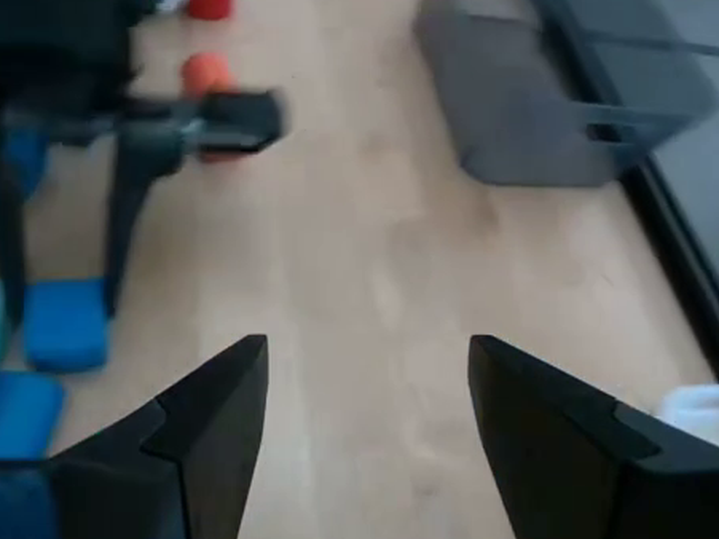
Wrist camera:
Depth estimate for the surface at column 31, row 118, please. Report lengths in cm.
About 18.7 cm from the camera.

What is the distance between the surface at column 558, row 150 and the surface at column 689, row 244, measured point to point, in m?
0.111 m

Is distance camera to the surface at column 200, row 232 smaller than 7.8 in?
No.

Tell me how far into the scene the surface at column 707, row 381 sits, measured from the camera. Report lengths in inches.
About 12.7 in.

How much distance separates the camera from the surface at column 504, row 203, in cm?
34.8 cm.

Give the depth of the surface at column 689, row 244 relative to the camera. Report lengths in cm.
About 35.0 cm from the camera.

